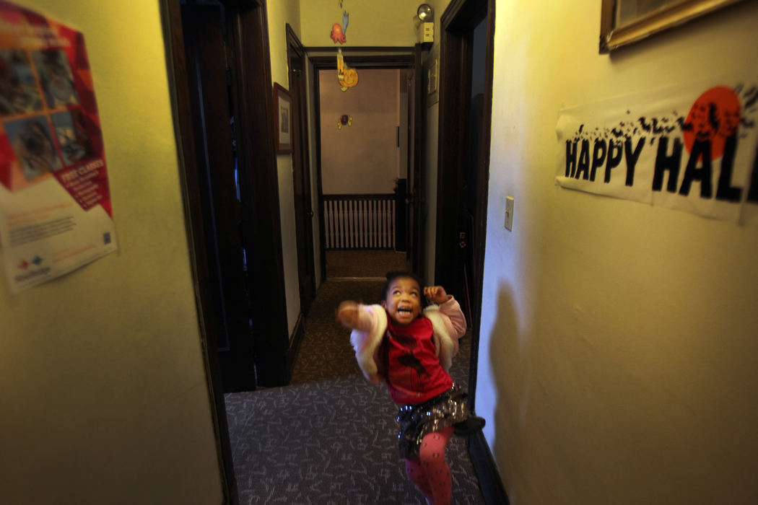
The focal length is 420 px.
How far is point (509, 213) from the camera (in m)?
1.486
